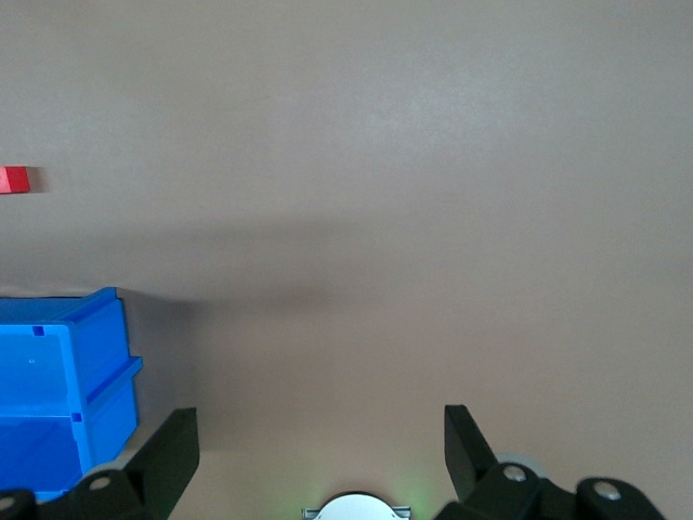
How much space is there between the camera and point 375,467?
69.6 cm

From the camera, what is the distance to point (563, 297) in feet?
2.016

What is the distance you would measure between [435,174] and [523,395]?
1.224ft

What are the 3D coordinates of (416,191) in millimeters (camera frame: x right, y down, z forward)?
(94, -98, 585)

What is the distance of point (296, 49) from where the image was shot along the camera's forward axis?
0.545m

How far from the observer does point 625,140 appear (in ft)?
1.833

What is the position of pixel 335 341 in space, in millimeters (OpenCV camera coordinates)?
(-22, 123, 644)

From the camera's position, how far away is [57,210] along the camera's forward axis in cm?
60.9

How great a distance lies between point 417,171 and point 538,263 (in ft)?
0.727

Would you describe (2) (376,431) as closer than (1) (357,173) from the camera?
No

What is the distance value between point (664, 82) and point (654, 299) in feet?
0.982

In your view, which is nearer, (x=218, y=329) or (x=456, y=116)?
(x=456, y=116)

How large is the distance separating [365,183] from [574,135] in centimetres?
28.8

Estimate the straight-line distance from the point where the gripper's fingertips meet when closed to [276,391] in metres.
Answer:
0.536

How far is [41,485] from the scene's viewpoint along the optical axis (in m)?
0.547

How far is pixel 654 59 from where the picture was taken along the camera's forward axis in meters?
0.534

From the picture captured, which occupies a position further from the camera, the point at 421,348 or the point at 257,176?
the point at 421,348

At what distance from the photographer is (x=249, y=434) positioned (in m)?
0.689

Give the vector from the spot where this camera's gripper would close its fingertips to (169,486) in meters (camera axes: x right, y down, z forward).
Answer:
(-0.044, 0.008, -0.038)

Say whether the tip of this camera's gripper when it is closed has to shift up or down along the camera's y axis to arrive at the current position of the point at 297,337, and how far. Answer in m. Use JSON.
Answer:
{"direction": "down", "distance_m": 0.057}

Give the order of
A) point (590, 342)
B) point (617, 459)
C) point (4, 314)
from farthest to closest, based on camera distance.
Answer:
1. point (617, 459)
2. point (590, 342)
3. point (4, 314)

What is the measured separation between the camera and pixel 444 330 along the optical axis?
24.94 inches

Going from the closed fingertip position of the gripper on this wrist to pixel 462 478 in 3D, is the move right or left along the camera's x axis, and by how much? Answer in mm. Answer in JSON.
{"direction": "right", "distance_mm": 45}

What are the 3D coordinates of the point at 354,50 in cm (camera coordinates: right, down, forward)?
(0.7, -27.5, 54.3)

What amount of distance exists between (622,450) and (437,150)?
569 mm

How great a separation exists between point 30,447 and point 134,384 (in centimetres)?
16.0

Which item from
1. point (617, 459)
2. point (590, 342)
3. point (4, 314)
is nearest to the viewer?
point (4, 314)
